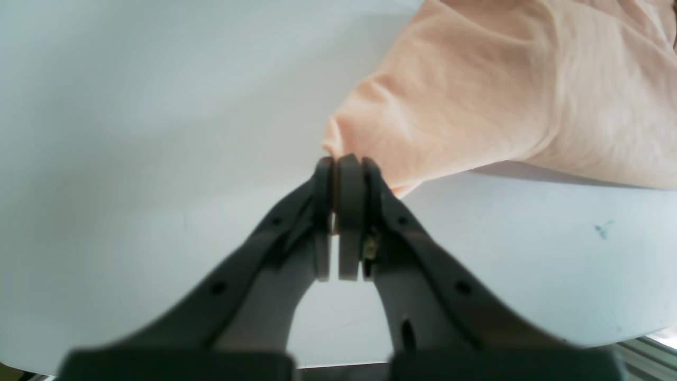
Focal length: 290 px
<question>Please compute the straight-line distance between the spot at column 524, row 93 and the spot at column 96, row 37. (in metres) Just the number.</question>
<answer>0.308</answer>
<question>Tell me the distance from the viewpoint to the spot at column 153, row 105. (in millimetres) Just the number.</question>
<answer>205</answer>
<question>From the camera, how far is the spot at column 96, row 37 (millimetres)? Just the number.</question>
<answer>203</answer>
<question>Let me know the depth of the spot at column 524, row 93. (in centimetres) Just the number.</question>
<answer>20.1</answer>
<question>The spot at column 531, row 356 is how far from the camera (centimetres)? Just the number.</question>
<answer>4.0</answer>
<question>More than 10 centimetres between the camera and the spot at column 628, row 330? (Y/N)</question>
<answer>Y</answer>
